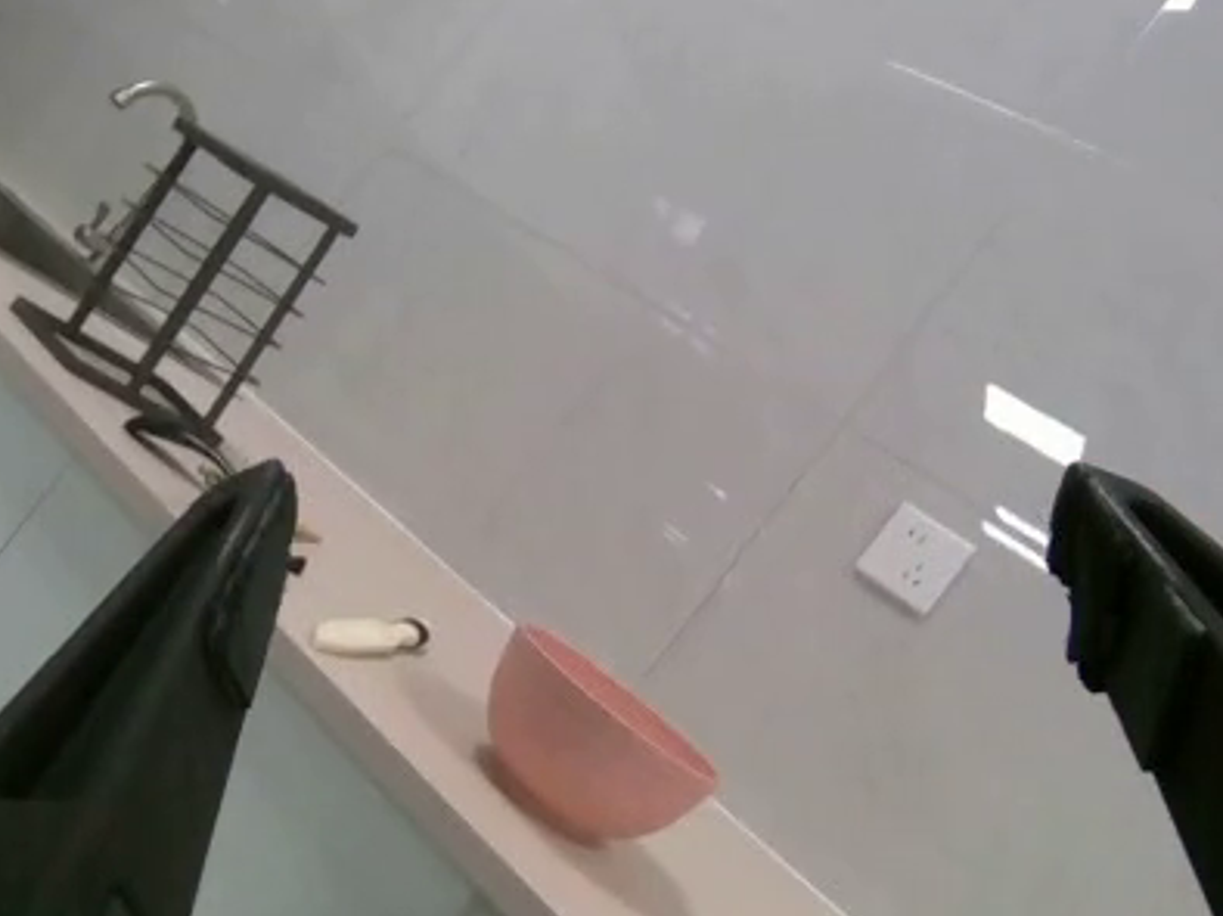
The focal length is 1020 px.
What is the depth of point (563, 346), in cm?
120.8
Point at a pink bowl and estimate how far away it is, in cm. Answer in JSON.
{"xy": [600, 740], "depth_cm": 50.3}
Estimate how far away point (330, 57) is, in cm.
148.7
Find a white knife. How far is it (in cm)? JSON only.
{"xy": [367, 634], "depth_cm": 56.7}
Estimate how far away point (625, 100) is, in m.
1.253
